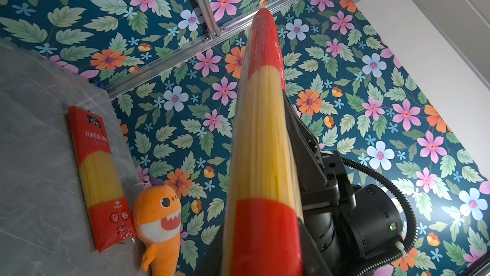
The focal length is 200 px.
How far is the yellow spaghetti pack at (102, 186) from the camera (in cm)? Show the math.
Actual span ≈ 28.1 cm
Edges: (84, 110), (116, 243)
Apparent span = √((116 − 84)² + (243 − 110)²) = 137 px
Depth = focal length × actual span ÷ apparent span = 200 × 28.1 ÷ 137 = 41.0 cm
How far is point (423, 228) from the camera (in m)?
0.611
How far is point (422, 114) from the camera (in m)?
0.681
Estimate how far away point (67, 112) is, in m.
0.445
